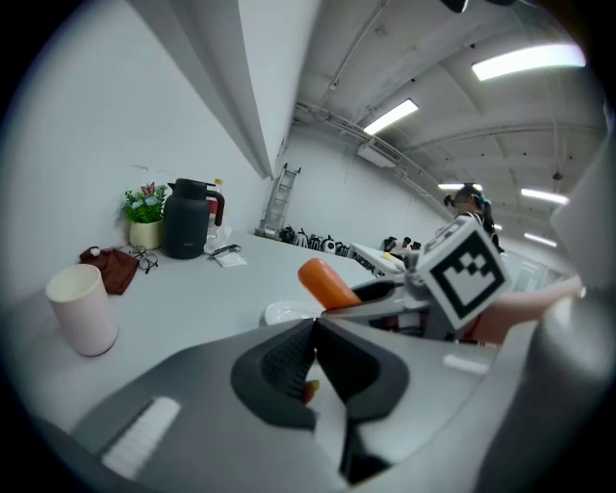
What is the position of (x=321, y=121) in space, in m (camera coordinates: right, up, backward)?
(0.264, 2.756, -2.606)

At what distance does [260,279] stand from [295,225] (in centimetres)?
322.7

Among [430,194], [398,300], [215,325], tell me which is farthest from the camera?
[430,194]

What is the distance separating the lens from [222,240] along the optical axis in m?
0.459

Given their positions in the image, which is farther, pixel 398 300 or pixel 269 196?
pixel 269 196

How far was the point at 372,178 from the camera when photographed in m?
3.585

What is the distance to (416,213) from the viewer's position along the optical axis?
4072 millimetres

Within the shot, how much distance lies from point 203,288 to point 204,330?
120 mm

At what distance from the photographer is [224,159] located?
82.2 cm

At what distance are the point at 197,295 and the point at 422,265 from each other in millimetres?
372

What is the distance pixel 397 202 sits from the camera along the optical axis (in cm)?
388.1

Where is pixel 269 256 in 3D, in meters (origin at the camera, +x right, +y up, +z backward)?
(-0.167, -0.039, -0.579)

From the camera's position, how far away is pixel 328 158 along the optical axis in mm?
3277

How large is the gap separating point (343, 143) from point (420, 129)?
1860mm

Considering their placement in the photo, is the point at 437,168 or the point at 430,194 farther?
the point at 430,194

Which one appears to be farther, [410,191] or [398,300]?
[410,191]

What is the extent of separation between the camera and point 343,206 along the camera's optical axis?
143.28 inches

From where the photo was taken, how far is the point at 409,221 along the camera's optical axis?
4.092 m

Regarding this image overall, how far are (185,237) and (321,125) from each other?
3844 millimetres

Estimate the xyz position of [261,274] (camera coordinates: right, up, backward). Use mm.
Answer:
(-148, -85, -426)

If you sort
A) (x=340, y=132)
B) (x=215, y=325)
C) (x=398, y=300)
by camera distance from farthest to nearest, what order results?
(x=340, y=132), (x=215, y=325), (x=398, y=300)

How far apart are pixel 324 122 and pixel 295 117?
67.2 centimetres

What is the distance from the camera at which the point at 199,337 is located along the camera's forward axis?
174 millimetres
